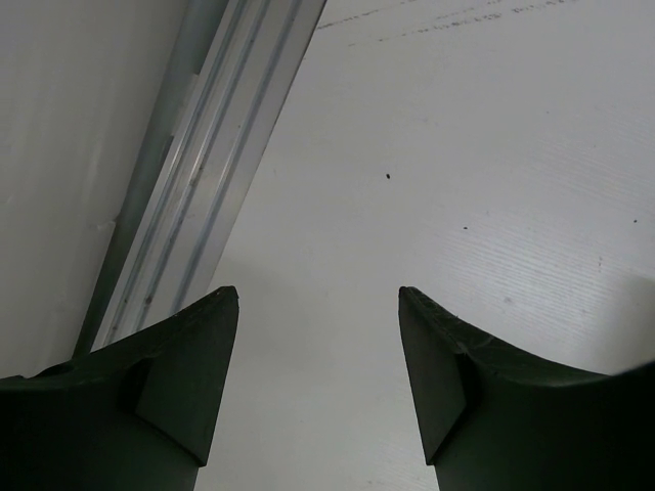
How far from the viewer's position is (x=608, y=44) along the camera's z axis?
34.2 cm

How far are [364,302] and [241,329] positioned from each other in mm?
114

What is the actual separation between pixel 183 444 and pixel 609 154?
15.21 inches

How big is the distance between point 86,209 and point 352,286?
27.2 centimetres

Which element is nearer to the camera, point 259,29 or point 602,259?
point 602,259

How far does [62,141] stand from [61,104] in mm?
29

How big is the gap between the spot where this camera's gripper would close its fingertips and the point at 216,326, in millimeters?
39

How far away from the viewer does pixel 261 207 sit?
14.38 inches

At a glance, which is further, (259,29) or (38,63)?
(259,29)

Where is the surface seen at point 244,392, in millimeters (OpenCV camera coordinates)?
(-77, 126, 357)

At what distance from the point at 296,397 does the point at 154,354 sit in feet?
0.95

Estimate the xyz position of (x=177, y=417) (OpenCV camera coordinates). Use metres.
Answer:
(-0.036, 0.039, 0.094)

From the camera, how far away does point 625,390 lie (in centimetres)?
3.9

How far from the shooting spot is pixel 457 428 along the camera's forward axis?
0.08 m

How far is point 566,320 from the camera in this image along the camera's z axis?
33.3cm

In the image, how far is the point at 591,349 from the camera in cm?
33.0

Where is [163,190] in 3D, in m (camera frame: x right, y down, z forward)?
(-0.173, -0.063, 0.413)

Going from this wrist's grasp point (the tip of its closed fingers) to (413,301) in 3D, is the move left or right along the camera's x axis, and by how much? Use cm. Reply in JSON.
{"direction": "right", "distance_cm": 3.2}

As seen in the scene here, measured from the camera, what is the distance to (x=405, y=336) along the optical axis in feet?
0.43

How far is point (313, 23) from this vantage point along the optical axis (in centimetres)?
38.2

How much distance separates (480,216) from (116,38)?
0.36 metres

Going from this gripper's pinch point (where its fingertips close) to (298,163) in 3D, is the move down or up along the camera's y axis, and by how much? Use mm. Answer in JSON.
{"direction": "up", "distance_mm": 96}

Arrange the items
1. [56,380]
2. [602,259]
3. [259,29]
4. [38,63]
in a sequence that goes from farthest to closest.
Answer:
1. [259,29]
2. [602,259]
3. [38,63]
4. [56,380]

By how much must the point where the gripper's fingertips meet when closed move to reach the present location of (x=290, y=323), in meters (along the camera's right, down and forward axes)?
(-0.030, 0.048, 0.207)

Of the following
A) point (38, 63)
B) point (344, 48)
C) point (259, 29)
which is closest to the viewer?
point (38, 63)

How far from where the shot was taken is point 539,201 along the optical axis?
1.119ft

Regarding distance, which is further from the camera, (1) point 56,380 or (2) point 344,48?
(2) point 344,48
